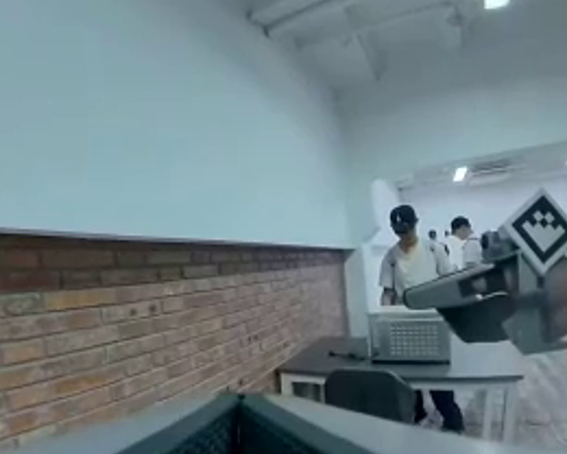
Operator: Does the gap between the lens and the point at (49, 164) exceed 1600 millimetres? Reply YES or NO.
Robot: NO.
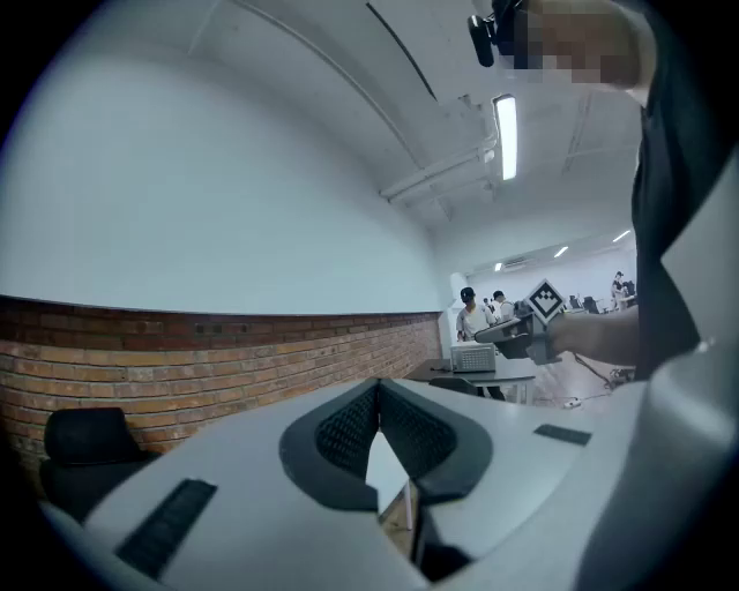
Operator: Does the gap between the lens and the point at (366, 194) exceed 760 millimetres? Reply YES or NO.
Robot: YES.
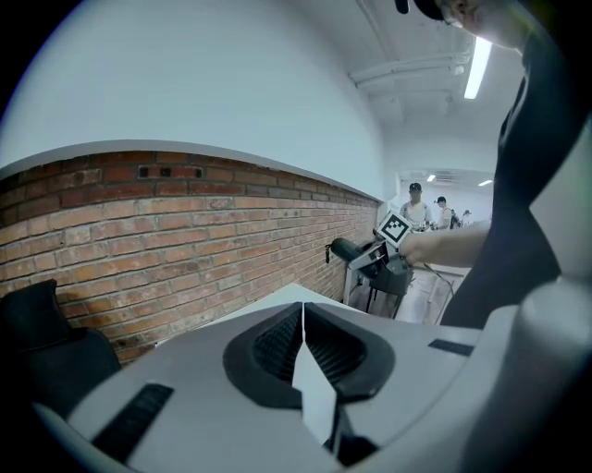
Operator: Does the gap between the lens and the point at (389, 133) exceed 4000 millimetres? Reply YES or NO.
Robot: NO.
